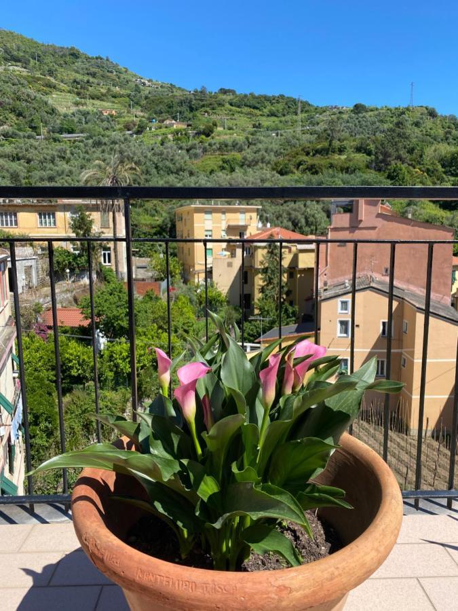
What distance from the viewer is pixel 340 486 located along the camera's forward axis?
119cm

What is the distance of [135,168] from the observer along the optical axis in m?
29.4

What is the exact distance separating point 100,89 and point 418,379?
6566 cm

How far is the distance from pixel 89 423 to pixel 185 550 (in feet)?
50.7

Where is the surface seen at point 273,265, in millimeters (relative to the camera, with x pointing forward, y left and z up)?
(25688, -2507, 2223)

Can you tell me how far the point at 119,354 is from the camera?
18.5 meters

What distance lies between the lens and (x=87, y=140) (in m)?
42.8

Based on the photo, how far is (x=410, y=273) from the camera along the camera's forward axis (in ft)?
55.3

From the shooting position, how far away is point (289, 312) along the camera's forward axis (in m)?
24.7

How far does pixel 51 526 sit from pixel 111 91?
2943 inches

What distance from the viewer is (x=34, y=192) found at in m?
1.59

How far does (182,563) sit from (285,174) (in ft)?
130

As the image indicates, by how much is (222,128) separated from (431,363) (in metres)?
46.7

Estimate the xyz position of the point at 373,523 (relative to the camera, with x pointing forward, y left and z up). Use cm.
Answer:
(89, -28, -42)

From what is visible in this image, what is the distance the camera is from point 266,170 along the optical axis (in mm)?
39156

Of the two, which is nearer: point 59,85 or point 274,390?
point 274,390

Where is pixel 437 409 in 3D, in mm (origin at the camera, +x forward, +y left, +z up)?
(16766, -7637, -3781)

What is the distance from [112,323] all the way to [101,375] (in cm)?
244

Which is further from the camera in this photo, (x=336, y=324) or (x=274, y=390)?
(x=336, y=324)

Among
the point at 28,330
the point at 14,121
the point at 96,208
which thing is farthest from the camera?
the point at 14,121

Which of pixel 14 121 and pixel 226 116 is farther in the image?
pixel 226 116

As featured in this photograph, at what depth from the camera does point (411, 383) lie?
16422mm

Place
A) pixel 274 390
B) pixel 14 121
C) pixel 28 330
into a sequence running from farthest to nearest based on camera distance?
pixel 14 121, pixel 28 330, pixel 274 390
